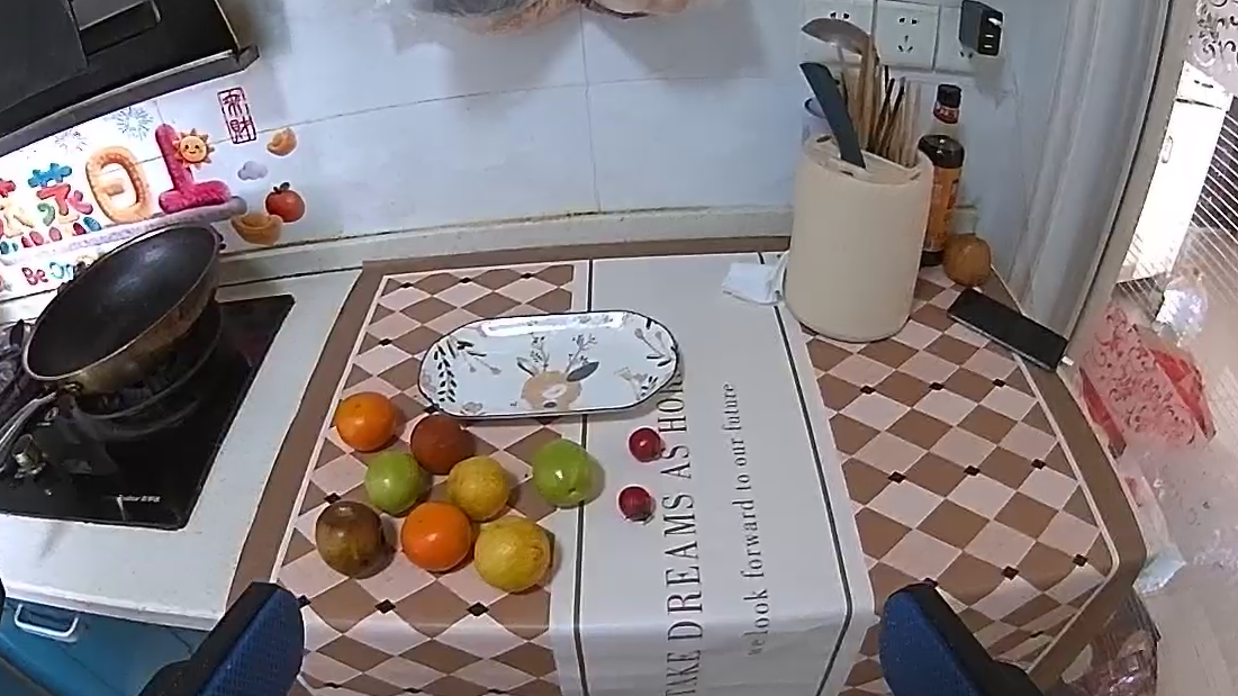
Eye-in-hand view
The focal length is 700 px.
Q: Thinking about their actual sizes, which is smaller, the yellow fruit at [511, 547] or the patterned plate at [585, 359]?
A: yellow fruit
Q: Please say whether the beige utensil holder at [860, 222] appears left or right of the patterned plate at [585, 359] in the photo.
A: right
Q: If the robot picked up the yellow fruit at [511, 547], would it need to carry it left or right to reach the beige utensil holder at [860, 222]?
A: right
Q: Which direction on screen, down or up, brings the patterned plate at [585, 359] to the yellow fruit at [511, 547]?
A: down
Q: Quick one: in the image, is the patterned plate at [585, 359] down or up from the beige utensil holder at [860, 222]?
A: down
